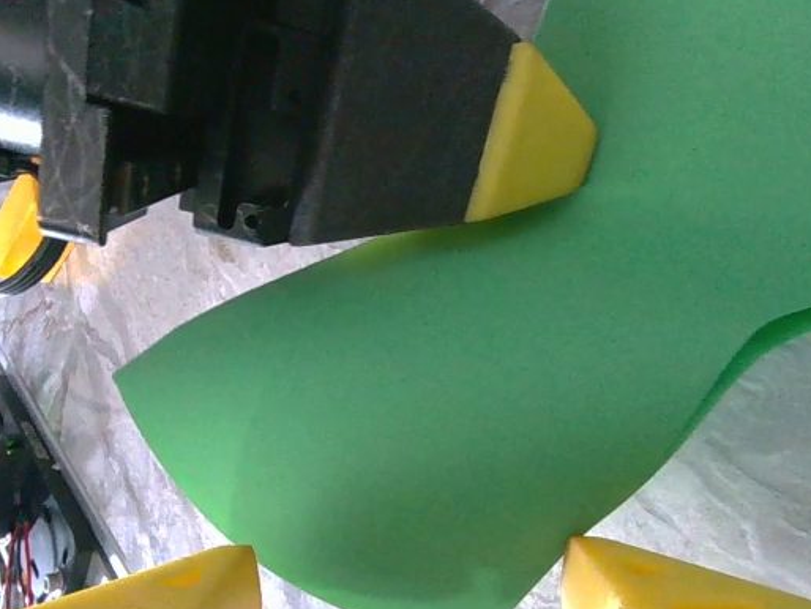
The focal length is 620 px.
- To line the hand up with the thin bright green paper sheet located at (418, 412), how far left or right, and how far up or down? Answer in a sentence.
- Lining the jaws up with the thin bright green paper sheet requires a translation of 0.1 in to the right and 0.6 in up.
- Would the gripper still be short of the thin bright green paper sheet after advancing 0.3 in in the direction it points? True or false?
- True
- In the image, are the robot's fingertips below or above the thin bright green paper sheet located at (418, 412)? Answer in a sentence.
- In the image, the robot's fingertips are below the thin bright green paper sheet located at (418, 412).
